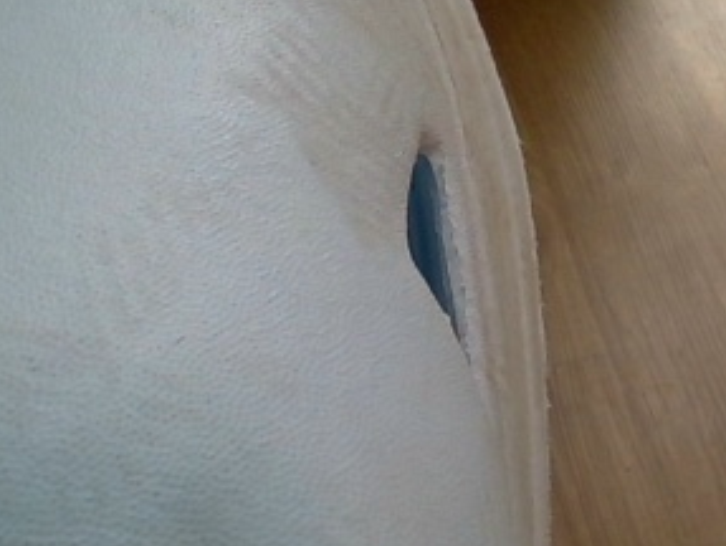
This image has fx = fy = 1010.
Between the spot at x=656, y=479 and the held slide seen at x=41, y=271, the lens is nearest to the held slide seen at x=41, y=271.
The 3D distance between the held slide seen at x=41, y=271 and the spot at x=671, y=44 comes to 74 centimetres.
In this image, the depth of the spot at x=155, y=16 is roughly 9 centimetres.
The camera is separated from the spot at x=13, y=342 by 7 centimetres.
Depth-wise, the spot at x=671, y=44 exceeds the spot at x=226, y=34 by 66 centimetres.
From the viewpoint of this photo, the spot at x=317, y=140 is 9 centimetres away.
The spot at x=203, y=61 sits 9 centimetres from the camera.
